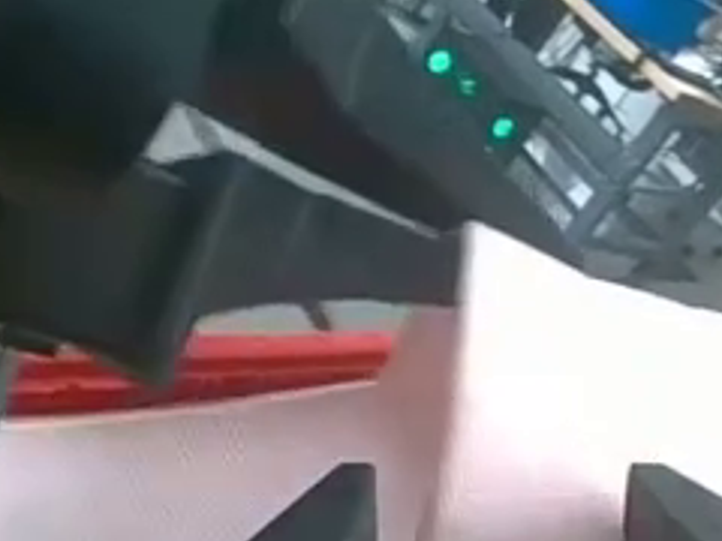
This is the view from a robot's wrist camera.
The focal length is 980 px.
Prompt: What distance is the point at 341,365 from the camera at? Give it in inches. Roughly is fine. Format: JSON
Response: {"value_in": 20}

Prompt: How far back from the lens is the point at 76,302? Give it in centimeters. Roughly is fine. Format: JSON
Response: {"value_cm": 12}

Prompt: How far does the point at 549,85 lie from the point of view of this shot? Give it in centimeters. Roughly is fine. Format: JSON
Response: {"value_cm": 363}

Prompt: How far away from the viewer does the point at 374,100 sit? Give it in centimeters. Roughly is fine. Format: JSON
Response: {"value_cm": 15}

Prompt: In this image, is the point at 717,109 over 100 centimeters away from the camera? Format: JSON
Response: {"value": true}

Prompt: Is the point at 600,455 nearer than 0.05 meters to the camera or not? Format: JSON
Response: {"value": false}

